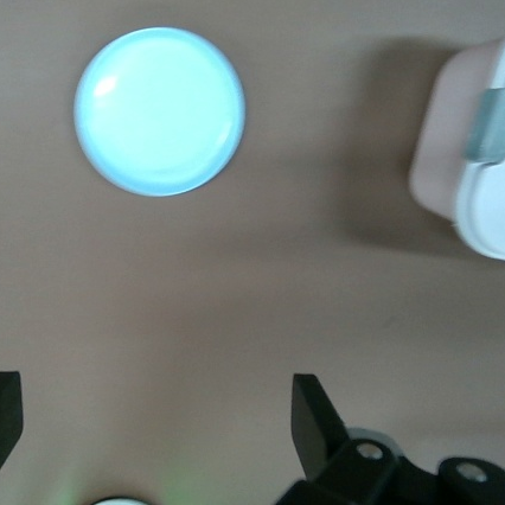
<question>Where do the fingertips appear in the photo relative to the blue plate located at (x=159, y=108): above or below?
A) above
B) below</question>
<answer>B) below</answer>
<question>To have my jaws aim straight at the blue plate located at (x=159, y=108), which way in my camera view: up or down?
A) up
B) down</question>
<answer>A) up</answer>
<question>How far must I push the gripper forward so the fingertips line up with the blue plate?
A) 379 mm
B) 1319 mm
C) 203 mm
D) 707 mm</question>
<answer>A) 379 mm</answer>
